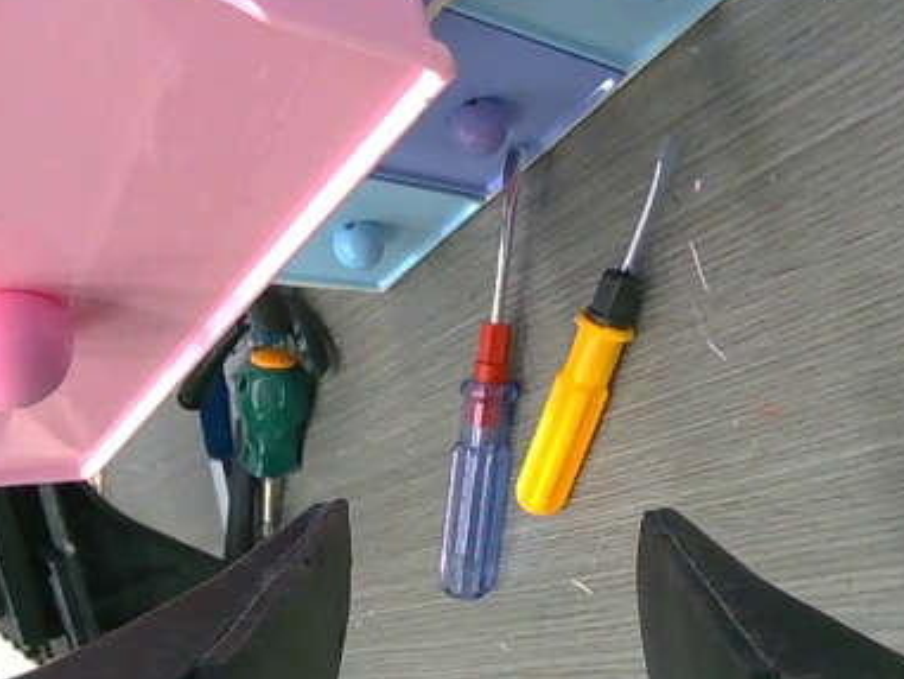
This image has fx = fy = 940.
Query: Which way does the pink knob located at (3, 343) travel if it's shoved inward, toward the photo's middle, left or right?
A) left B) right
Result: B
Query: Suppose a camera move to centre the pink knob is too large. Which side of centre will the pink knob end up on, right or left?
A) left B) right
Result: B
